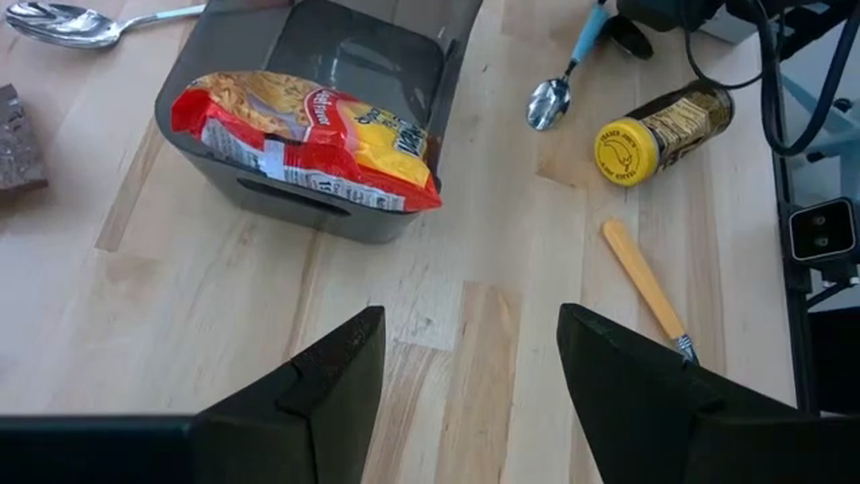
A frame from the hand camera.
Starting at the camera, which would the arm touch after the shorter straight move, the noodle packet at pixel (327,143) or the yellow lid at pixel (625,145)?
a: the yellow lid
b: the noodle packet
b

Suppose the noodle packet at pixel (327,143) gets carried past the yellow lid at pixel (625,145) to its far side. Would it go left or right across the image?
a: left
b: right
b

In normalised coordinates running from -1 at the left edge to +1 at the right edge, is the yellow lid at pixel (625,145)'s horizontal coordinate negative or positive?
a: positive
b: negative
a

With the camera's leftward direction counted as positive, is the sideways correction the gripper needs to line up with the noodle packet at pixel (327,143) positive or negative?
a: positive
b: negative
a

